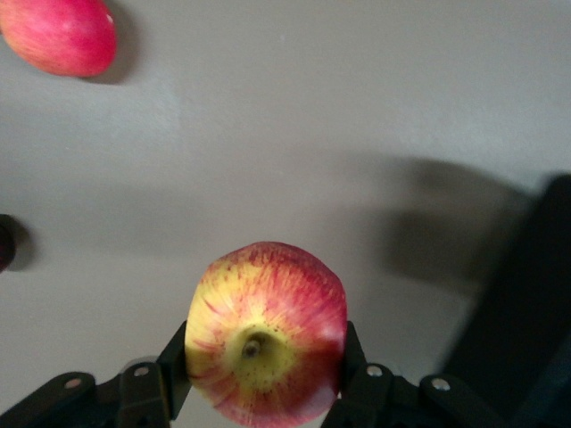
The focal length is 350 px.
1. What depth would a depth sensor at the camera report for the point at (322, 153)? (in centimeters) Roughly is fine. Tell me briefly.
About 34 centimetres.
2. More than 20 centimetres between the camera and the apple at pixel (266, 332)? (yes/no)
No
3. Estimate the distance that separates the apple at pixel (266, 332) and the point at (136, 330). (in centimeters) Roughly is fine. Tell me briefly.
Just about 32 centimetres.
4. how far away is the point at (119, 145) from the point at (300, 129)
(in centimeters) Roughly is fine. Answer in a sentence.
The distance is about 18 centimetres.
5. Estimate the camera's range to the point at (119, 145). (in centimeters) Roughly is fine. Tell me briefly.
Close to 33 centimetres.
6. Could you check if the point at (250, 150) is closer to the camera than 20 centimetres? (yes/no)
No
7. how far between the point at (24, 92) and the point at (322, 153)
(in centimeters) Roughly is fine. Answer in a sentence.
They're about 29 centimetres apart.
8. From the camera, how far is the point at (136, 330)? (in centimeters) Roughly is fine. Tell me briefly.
Approximately 38 centimetres.
